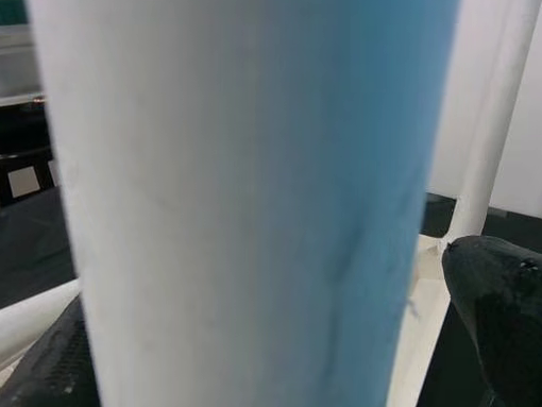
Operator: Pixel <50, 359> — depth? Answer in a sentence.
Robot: Measured from the camera, pixel <50, 359> is 6.8 centimetres away.
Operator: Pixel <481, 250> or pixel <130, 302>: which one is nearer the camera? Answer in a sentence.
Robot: Of pixel <481, 250> and pixel <130, 302>, the lower depth value goes to pixel <130, 302>.
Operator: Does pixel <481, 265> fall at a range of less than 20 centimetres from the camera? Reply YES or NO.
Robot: YES.
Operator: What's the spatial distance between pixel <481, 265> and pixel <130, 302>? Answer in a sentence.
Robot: The Euclidean distance from pixel <481, 265> to pixel <130, 302> measures 6.5 centimetres.
